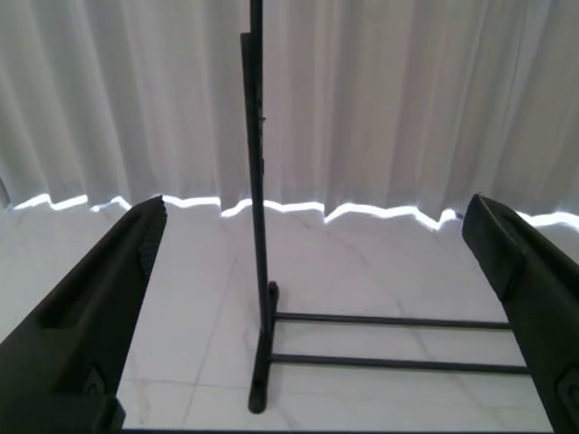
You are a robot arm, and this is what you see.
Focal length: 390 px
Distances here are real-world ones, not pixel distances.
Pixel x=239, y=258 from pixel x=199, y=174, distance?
43.6 cm
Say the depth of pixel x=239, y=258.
133.4 cm
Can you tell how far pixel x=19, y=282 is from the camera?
119.4 cm
